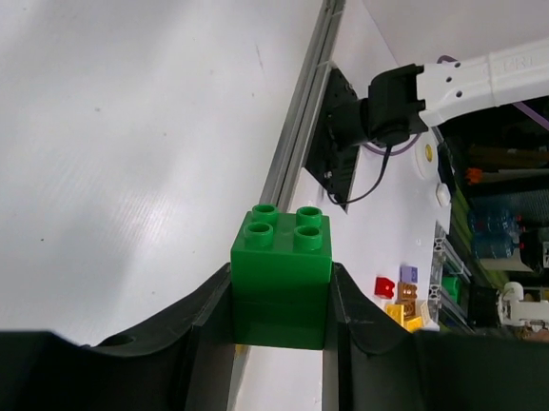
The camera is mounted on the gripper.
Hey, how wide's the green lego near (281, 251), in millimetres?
31 millimetres

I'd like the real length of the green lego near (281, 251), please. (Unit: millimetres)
47 millimetres

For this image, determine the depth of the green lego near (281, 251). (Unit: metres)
0.115 metres

